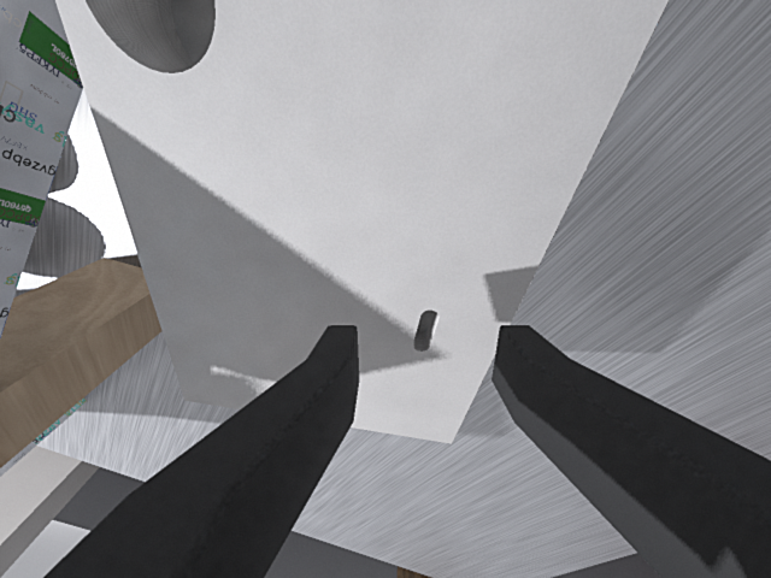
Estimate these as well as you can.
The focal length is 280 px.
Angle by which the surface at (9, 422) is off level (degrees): 90 deg
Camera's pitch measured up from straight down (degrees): 31 deg
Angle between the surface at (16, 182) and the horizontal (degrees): 90 deg
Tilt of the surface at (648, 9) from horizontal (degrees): 0 deg
